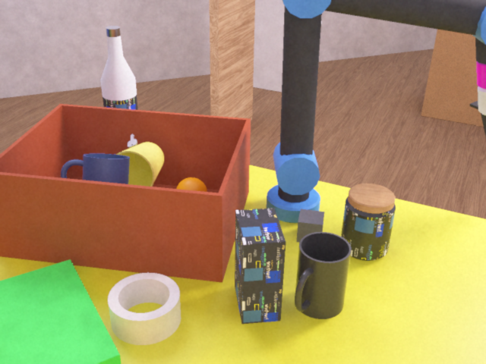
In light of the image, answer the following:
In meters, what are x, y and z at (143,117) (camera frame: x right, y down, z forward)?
(-0.203, -0.132, 1.134)

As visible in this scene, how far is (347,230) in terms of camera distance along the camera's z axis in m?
0.981

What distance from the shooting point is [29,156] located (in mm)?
1039

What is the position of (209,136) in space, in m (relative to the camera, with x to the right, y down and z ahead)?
(-0.069, -0.093, 1.132)

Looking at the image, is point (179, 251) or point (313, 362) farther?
point (179, 251)

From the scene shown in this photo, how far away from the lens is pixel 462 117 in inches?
127.56

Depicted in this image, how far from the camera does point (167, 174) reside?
1193 mm

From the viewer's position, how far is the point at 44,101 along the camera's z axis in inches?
135.47

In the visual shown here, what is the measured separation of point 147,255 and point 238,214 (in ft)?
0.628

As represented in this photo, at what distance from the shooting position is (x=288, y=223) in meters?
1.091

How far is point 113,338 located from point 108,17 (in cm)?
302.9

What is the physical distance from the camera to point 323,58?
422.4cm

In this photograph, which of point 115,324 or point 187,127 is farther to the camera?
point 187,127

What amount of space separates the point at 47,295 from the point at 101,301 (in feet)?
0.271

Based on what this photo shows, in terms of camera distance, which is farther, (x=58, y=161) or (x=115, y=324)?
(x=58, y=161)

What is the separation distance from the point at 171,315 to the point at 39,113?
109.07 inches

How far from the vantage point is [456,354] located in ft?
2.641
